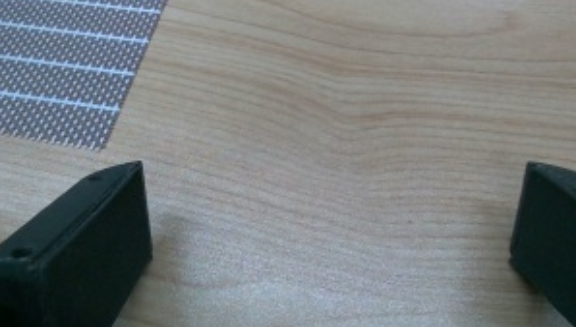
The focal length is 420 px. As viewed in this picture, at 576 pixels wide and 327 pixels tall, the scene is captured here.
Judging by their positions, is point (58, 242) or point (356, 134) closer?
point (58, 242)

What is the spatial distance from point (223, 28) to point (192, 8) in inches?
0.54

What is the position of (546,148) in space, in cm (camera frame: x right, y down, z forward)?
(7.0, -0.4, 11.2)

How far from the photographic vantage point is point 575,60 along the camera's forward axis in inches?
4.93

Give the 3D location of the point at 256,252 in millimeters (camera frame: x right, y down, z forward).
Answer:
(-8, 21, 101)

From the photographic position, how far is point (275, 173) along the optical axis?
0.361ft

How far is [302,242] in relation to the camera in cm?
10.2

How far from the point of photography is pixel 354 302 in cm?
9.5

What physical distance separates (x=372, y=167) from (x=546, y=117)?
0.053m

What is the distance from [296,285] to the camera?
3.83 inches

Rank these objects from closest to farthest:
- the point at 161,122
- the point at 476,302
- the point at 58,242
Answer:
1. the point at 58,242
2. the point at 476,302
3. the point at 161,122

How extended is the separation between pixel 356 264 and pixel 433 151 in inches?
1.48

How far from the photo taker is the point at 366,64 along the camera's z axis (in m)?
0.125

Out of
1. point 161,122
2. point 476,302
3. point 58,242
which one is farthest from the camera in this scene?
point 161,122

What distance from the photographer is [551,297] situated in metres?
0.075

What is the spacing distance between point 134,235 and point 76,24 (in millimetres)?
87

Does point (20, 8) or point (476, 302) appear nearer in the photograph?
point (476, 302)

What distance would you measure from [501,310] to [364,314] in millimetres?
31

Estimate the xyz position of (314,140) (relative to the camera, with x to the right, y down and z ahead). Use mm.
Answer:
(7, -6, 114)

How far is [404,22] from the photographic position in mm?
133

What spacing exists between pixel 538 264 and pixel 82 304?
80mm

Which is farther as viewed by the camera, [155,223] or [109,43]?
[109,43]

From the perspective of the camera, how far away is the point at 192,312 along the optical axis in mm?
95
